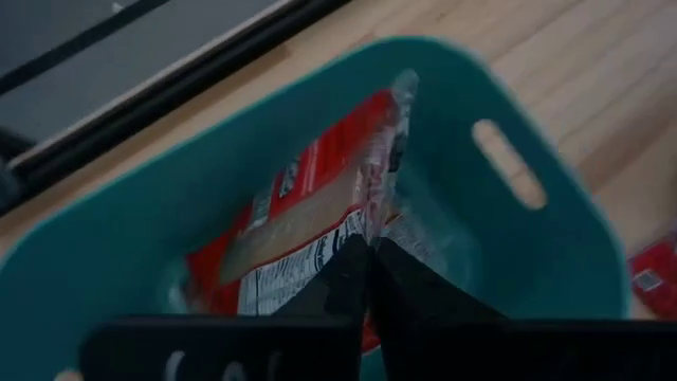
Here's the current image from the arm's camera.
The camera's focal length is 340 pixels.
I want the one farther from the camera, the surface at x=261, y=164 or the surface at x=661, y=168.
[1] the surface at x=661, y=168
[2] the surface at x=261, y=164
[1] the surface at x=661, y=168
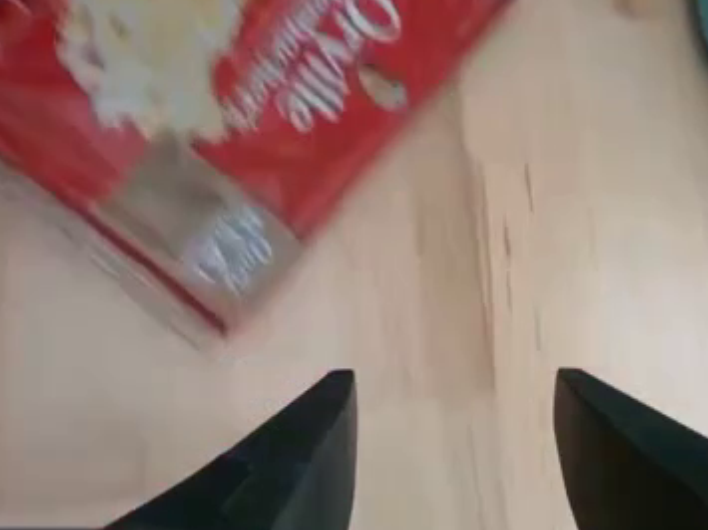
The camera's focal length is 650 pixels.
I want the one farther from the camera, the surface at x=451, y=72 or the surface at x=38, y=395.
[1] the surface at x=451, y=72
[2] the surface at x=38, y=395
[1] the surface at x=451, y=72
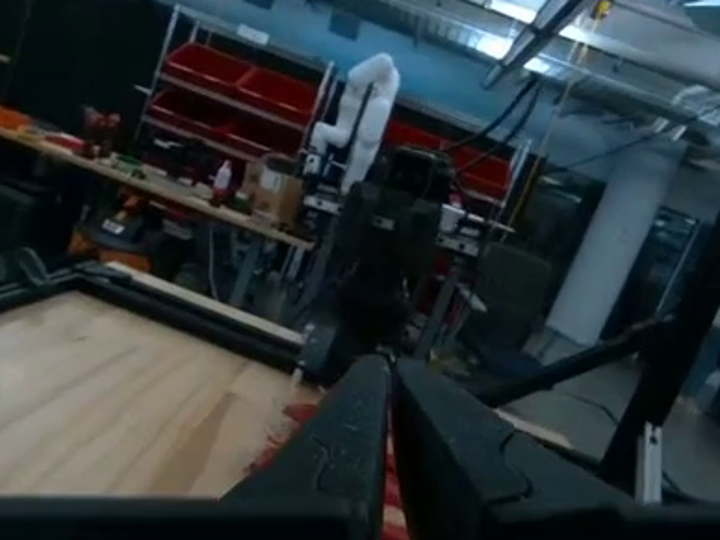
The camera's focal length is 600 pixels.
I want the one farther from the camera, the surface at x=334, y=162 or the surface at x=329, y=479.
[1] the surface at x=334, y=162
[2] the surface at x=329, y=479
[1] the surface at x=334, y=162
